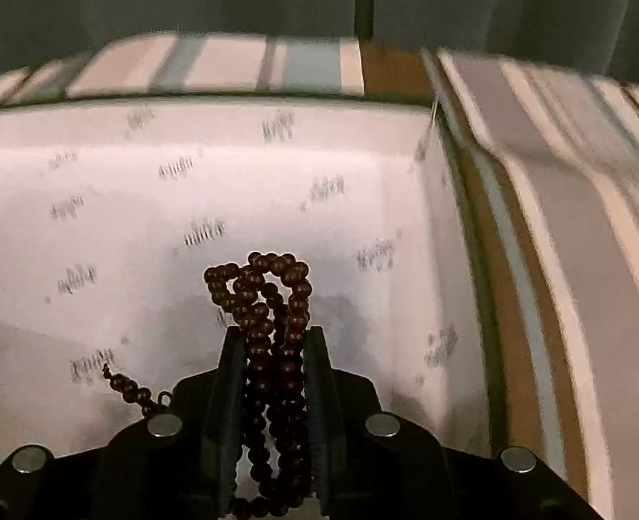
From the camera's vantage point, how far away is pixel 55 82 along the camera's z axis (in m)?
0.286

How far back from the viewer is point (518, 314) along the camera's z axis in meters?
0.165

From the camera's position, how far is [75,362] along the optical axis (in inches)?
5.73

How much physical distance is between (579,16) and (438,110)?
55.3cm

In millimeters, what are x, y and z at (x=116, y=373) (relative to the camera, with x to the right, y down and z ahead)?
(-72, 42, 144)

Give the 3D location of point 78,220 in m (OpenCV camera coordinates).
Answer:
(-0.114, -0.018, 0.188)

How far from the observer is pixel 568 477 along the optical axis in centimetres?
12.4

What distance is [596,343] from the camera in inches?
6.17

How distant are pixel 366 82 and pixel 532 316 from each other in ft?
0.659

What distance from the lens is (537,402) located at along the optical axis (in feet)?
0.467

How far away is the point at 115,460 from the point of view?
0.066 meters

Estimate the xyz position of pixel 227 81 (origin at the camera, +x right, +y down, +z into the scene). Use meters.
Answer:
(-0.060, -0.120, 0.276)

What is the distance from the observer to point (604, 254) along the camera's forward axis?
185 millimetres

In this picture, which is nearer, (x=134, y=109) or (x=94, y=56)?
(x=134, y=109)

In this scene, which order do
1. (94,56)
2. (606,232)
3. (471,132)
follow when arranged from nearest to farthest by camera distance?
(606,232) → (471,132) → (94,56)

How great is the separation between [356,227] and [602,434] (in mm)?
135

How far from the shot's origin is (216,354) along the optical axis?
0.152 m

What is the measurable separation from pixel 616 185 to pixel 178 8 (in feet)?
1.742

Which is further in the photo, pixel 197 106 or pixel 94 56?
pixel 94 56

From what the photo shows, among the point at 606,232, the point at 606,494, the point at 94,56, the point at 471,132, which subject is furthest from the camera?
the point at 94,56

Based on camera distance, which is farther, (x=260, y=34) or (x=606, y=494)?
(x=260, y=34)

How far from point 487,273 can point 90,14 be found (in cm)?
60.7

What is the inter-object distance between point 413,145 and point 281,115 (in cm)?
6.6
